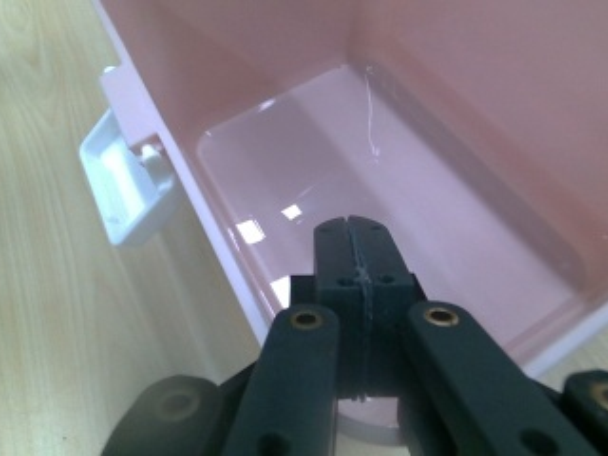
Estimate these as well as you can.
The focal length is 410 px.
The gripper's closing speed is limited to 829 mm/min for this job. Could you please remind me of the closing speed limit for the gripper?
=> 829 mm/min
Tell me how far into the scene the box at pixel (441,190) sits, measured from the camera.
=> roughly 23.4 centimeters
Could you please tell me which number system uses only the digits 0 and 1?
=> Binary
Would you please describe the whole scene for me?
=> An open pink plastic container with a white handle or latch on its side sits on a light wood-grain surface. A black gripper with closed fingers reaches in from the bottom of the view. Bright light reflects off the container's shiny bottom, which looks empty.
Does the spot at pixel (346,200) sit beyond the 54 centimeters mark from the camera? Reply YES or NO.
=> NO
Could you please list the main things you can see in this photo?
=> Pink box, white handle, wood-grain surface, black gripper
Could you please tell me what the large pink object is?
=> It is an open plastic box.
